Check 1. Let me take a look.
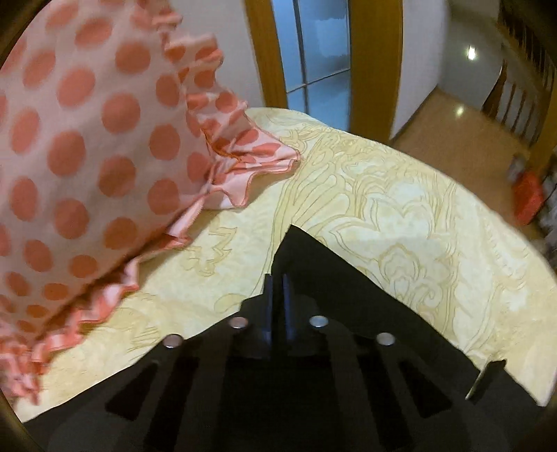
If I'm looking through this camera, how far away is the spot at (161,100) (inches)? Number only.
5.5

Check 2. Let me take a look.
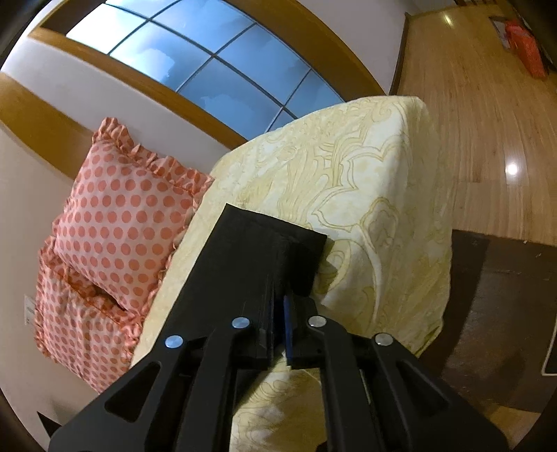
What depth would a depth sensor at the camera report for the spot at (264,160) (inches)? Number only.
10.8

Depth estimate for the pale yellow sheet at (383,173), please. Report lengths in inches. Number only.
4.7

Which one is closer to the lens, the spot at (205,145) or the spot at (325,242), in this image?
spot at (325,242)

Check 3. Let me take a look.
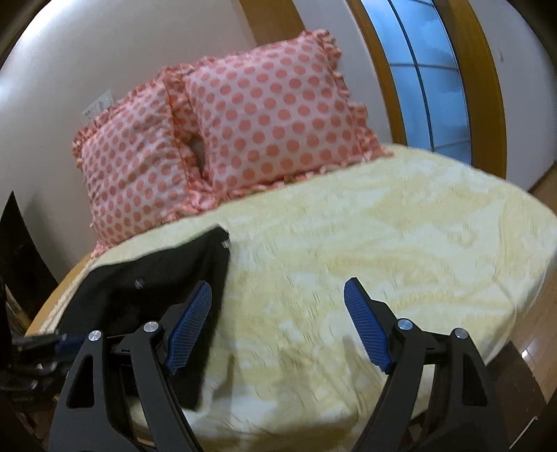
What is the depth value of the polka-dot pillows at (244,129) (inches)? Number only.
17.5

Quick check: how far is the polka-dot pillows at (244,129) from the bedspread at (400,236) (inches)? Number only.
15.4

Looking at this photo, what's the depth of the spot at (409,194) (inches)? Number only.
10.7

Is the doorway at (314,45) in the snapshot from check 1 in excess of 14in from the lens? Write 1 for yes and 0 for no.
1

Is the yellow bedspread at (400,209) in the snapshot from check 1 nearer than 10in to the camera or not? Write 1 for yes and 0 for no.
1

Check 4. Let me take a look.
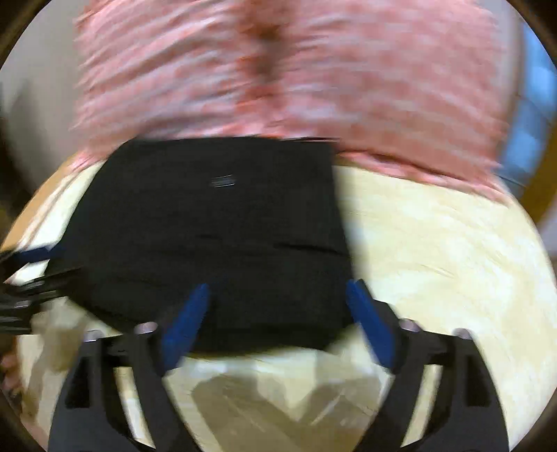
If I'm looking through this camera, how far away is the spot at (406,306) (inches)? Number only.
5.1

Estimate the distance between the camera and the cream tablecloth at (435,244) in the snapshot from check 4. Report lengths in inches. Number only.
6.7

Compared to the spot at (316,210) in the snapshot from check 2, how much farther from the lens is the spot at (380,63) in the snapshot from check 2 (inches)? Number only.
36.7

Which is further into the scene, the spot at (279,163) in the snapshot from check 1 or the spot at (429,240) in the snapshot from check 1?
spot at (279,163) in the snapshot from check 1

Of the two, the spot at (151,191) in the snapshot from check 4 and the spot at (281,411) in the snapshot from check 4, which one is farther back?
spot at (151,191) in the snapshot from check 4

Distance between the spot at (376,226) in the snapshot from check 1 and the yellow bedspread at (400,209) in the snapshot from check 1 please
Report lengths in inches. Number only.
1.2

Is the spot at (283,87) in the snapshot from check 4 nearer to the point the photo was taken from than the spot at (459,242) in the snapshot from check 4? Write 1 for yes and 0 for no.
0

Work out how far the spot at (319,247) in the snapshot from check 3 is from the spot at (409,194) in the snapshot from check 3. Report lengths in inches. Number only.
6.6

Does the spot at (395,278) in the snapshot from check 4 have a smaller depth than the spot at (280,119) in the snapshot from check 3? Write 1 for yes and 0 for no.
1

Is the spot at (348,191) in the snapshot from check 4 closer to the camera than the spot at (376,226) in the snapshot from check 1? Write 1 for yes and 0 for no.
0

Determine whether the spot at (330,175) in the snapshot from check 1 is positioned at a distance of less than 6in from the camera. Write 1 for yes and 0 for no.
0

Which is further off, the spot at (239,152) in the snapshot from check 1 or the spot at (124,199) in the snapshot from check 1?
spot at (239,152) in the snapshot from check 1

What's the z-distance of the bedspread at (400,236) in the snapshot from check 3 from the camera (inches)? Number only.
8.1

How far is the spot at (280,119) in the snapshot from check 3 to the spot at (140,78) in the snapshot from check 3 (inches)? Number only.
21.0

